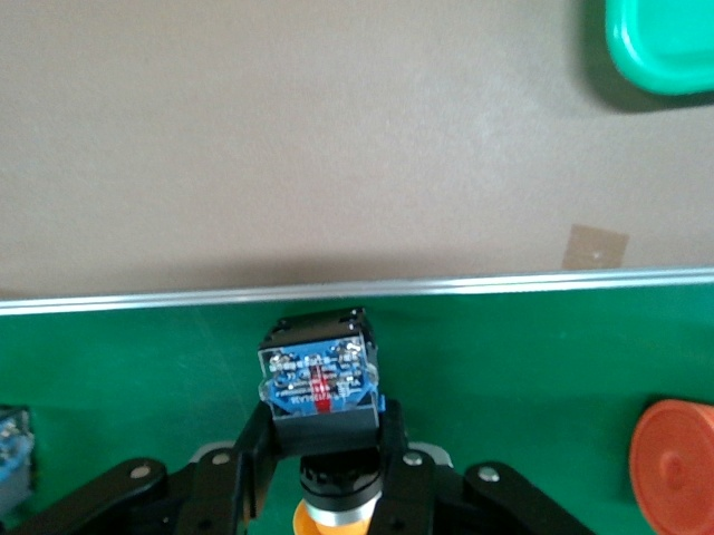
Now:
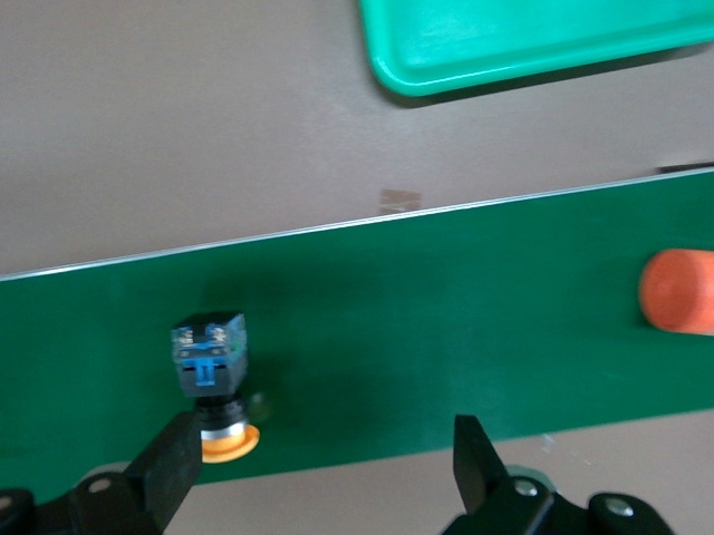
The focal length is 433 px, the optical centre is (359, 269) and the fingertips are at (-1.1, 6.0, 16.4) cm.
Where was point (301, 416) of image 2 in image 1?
out of view
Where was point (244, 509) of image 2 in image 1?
out of view
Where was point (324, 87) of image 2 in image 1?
[512, 73]
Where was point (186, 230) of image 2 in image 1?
[293, 254]
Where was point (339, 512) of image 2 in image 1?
out of view
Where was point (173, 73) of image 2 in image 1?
[303, 34]
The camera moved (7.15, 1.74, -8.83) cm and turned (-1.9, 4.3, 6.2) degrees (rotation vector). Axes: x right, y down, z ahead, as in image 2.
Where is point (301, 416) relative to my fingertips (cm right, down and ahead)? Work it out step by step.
Match in image 1: out of view, so can't triangulate
Estimated depth ≈ 26.5 cm
Right of the camera = (x − centre x) × depth / focal length = (301 − 359) × 26.5 / 433 = -3.5 cm
Down from the camera = (y − centre y) × depth / focal length = (416 − 269) × 26.5 / 433 = 9.0 cm
From the fingertips = (right, down, depth) − fingertips = (-3.5, 9.0, 26.5) − (-1.1, 6.0, 16.4) = (-2.4, 3.0, 10.1) cm
Between the fingers? no
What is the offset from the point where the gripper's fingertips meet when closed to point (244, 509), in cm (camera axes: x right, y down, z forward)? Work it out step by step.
Match in image 1: out of view, so can't triangulate
Estimated depth ≈ 35.5 cm
Right of the camera ≈ -9.5 cm
Down from the camera ≈ 20.0 cm
From the fingertips = (right, down, depth) − fingertips = (-9.5, 20.0, 35.5) − (-1.1, 6.0, 16.4) = (-8.4, 14.0, 19.1) cm
Between the fingers? no
